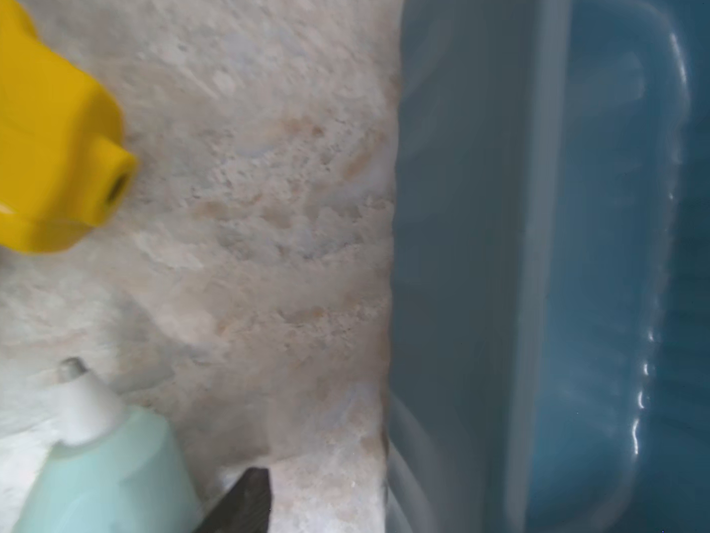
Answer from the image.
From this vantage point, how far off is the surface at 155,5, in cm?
8.9

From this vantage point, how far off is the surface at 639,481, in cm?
16.6

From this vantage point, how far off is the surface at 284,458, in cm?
10.7

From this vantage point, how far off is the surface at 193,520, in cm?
8.4

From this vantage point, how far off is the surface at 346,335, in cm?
11.2

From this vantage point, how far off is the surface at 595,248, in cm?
14.6

